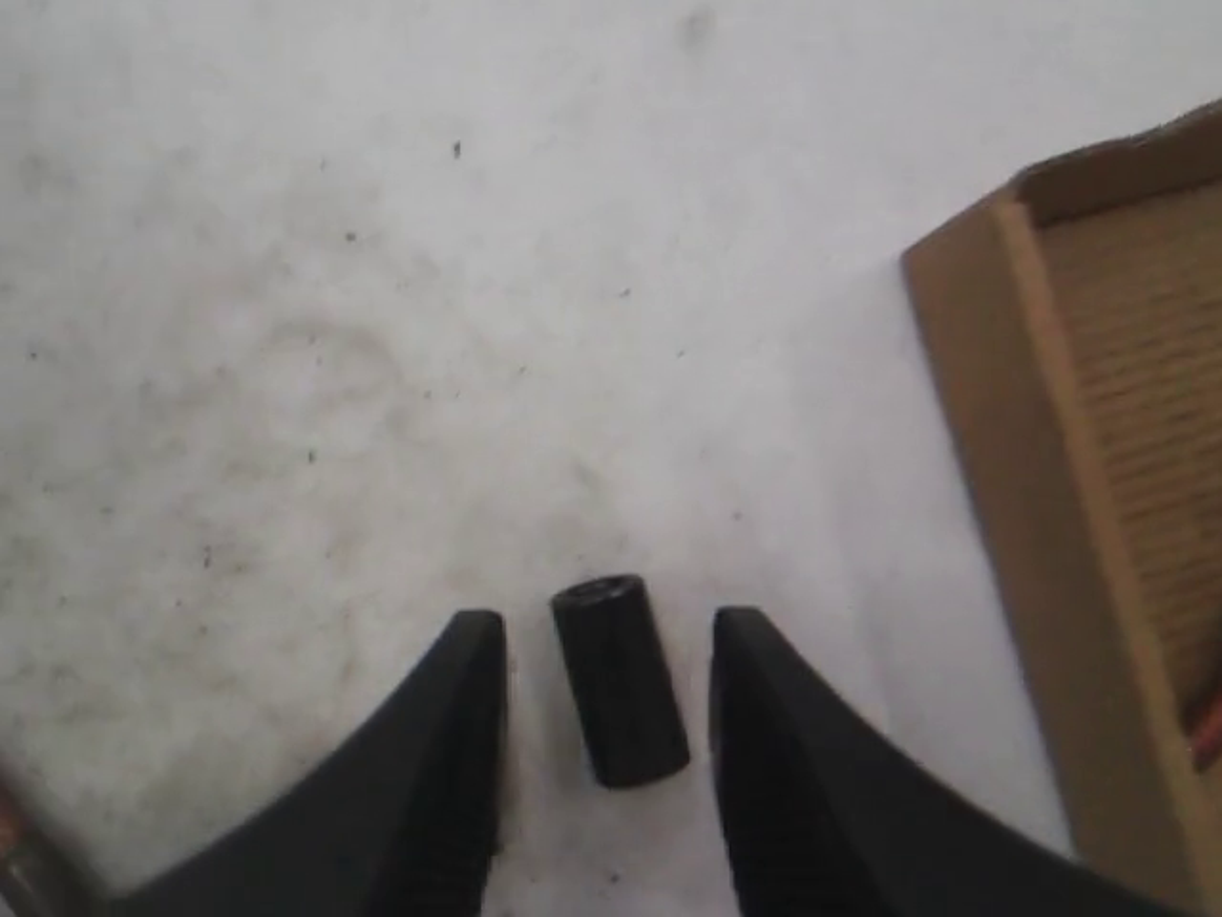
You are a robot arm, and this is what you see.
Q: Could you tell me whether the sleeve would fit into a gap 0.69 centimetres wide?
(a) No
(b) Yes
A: a
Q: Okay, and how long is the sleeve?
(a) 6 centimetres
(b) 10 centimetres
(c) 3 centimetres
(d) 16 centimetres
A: c
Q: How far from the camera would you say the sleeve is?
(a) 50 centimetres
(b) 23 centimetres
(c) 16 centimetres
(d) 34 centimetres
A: c
